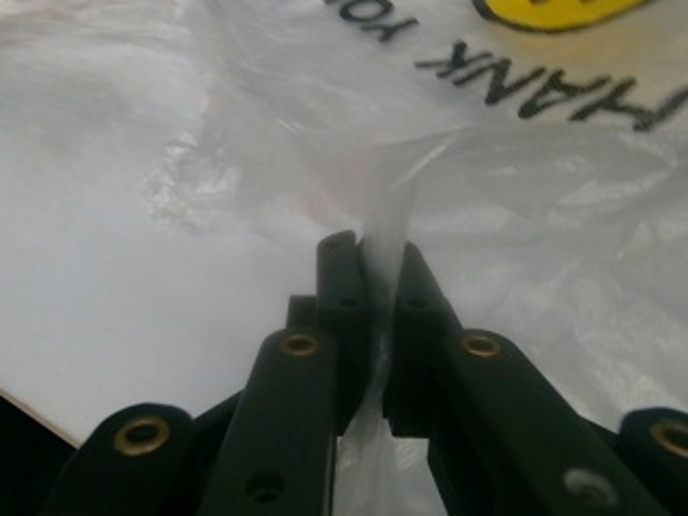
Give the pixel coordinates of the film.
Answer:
(385,231)

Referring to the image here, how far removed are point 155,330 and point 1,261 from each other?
6.9 cm

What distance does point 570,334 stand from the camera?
4.69 inches

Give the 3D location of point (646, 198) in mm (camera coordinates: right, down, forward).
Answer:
(96, -19, 151)

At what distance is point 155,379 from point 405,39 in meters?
0.180

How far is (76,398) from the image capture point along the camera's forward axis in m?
0.134

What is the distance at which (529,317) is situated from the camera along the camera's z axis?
12.5 cm

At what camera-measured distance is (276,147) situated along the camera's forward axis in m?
0.186

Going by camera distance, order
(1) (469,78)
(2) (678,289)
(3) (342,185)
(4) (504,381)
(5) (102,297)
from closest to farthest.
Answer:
(4) (504,381) → (2) (678,289) → (5) (102,297) → (3) (342,185) → (1) (469,78)

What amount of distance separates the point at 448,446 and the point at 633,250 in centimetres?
10.0

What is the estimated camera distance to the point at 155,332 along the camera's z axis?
0.473 ft

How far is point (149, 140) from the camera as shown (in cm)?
19.2

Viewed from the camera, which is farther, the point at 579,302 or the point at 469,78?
the point at 469,78

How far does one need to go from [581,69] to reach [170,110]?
173 millimetres

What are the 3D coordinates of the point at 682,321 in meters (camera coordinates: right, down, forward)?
(0.083, 0.016, 0.117)

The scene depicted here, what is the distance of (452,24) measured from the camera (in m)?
0.220

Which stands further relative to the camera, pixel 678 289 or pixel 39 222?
pixel 39 222

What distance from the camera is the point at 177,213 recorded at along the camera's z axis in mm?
170
